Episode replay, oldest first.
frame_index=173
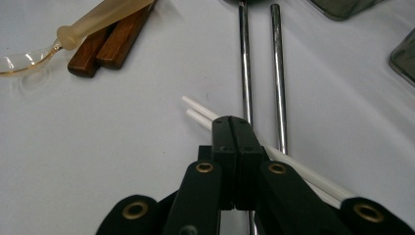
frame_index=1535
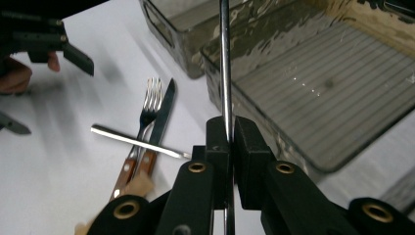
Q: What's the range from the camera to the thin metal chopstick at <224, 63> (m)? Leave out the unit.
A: 0.103
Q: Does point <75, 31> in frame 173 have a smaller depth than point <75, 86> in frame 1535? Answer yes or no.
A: Yes.
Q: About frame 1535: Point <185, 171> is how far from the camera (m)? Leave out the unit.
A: 0.066
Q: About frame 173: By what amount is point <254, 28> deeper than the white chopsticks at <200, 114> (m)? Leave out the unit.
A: 0.028
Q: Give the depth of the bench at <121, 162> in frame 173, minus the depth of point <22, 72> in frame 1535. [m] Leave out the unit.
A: -0.156
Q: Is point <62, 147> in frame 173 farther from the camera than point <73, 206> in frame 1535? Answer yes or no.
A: No.
